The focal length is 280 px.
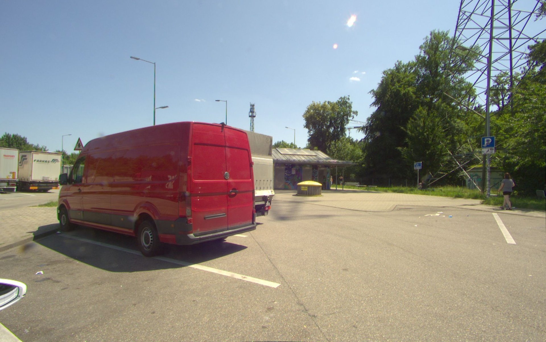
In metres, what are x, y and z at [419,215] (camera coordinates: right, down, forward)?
(5.97, 1.55, 11.38)

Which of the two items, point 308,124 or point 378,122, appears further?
point 308,124

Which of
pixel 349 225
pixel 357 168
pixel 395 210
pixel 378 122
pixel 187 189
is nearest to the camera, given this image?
pixel 187 189

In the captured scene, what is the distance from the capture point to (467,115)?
52.1 metres

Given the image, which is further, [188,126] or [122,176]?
[122,176]

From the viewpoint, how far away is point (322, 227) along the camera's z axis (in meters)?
8.81

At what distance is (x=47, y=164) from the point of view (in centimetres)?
2811

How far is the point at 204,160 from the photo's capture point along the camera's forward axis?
5.14 metres

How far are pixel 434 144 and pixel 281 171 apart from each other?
56.4ft

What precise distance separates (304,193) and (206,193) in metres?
16.2

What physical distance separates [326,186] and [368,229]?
22276 mm

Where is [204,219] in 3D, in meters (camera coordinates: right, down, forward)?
(-1.25, 0.76, 5.08)

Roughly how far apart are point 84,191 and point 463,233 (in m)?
10.3

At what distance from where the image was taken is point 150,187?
213 inches

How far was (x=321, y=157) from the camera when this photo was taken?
3052 cm

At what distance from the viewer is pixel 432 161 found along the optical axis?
1231 inches

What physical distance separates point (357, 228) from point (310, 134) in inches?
2241

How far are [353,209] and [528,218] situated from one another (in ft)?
21.4

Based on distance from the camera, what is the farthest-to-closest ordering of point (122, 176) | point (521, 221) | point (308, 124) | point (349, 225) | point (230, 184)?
1. point (308, 124)
2. point (521, 221)
3. point (349, 225)
4. point (122, 176)
5. point (230, 184)

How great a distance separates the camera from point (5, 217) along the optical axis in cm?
965

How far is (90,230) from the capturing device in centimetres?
823

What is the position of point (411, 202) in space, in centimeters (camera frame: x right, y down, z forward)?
(858, 155, 1732)

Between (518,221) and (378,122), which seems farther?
(378,122)
